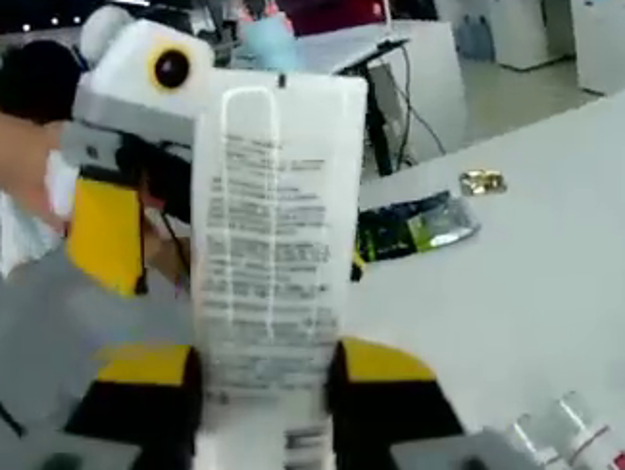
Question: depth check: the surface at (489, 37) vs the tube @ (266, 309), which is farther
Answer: The surface at (489, 37).

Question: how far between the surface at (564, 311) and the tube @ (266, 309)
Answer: 31.0 cm.

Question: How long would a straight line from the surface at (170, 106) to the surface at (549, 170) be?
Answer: 49.5 cm.

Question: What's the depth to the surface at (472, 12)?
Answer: 345.4 cm.

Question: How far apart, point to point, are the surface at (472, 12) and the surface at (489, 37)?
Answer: 35.3 cm.

